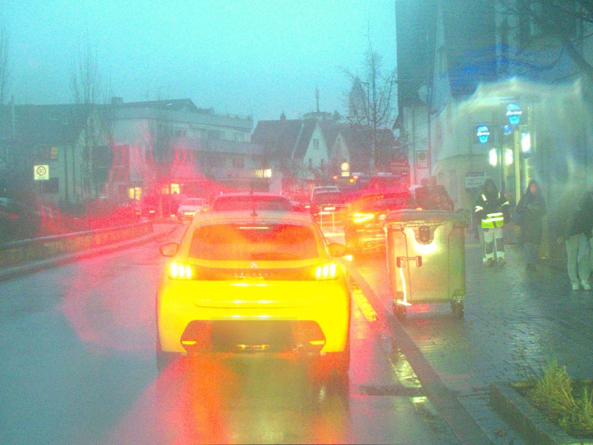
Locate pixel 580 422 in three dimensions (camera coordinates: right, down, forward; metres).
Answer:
(1.69, 1.18, 7.57)

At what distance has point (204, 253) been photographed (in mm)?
10634

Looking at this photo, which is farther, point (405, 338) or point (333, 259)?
point (405, 338)

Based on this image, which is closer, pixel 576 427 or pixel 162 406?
pixel 576 427

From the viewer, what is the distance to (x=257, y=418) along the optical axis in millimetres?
10465

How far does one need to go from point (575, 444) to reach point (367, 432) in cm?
184

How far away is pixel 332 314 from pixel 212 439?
1.44 m

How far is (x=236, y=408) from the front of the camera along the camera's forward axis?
10.3 meters

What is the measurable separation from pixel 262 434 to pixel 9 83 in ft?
67.9

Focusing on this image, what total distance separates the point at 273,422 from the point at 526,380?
214 cm

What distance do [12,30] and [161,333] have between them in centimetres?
2030

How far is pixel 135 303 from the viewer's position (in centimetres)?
1056

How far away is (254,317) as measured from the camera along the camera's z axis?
34.3 ft

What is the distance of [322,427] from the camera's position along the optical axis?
8612 millimetres

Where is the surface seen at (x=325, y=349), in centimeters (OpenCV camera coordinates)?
(24, 105, 1054)

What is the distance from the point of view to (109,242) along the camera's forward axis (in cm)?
3886

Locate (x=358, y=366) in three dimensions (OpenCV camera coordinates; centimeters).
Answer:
(51, 119, 1059)

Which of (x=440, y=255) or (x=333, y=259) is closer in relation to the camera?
(x=333, y=259)

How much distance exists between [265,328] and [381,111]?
2532 centimetres

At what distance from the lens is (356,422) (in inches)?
348

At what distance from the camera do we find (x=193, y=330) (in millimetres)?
10496

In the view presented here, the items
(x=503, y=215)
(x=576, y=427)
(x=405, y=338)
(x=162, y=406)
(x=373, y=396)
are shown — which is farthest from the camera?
(x=503, y=215)

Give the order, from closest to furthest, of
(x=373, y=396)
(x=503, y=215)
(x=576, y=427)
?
(x=576, y=427), (x=373, y=396), (x=503, y=215)
